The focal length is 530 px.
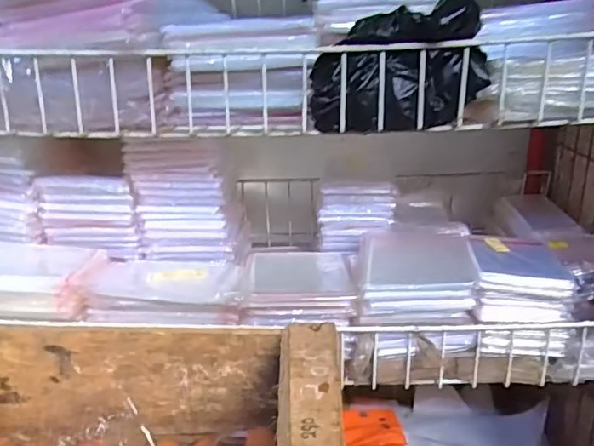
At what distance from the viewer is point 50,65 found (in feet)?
1.749

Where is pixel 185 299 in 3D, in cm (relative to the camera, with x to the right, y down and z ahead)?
(-12.5, 8.5, 59.7)

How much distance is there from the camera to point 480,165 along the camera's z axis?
2.941ft

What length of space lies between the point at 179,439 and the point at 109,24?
446 mm

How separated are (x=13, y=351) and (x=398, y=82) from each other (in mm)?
497

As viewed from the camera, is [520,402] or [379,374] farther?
[520,402]

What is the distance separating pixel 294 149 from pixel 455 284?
1.348ft

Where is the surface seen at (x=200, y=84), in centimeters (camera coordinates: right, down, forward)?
(-10.3, -14.8, 57.3)

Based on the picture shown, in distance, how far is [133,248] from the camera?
753mm

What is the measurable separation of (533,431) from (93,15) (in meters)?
0.878

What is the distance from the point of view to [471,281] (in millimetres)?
570

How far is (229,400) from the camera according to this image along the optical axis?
0.578 meters

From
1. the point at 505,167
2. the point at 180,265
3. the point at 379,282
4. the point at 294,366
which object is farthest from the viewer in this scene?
the point at 505,167

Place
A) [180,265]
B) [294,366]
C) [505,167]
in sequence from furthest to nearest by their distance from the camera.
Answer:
[505,167]
[180,265]
[294,366]

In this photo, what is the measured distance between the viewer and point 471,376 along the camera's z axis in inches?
24.85

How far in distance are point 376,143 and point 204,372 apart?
476mm

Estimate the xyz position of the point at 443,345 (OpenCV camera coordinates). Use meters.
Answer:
(0.165, 0.137, 0.601)

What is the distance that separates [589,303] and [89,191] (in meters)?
0.680

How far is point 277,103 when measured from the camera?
57.2 cm

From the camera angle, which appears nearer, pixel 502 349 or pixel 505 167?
pixel 502 349

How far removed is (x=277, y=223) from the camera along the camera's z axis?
0.905 metres

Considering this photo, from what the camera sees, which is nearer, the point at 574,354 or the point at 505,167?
the point at 574,354

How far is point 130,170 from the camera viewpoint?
0.722 meters
